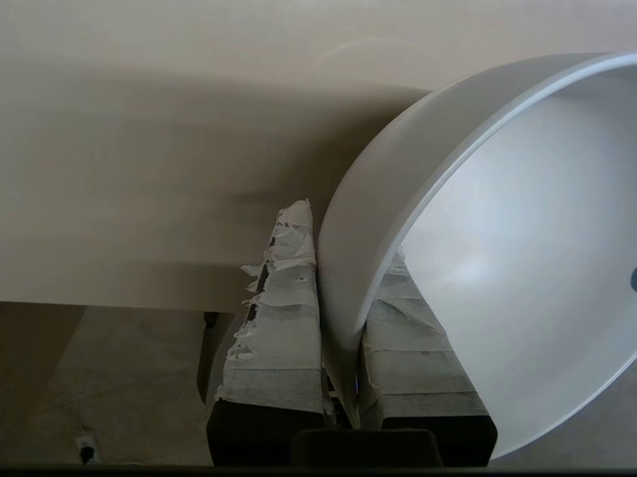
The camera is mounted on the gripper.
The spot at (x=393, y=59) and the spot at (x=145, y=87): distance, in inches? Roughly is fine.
I get 4 in.
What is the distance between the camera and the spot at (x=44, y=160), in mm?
Roughly 150 mm.
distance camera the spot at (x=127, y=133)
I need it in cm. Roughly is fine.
Estimated at 15 cm.
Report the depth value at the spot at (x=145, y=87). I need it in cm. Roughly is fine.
About 15 cm.
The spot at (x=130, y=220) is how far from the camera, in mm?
166 mm, roughly.
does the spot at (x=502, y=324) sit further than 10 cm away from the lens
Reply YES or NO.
YES
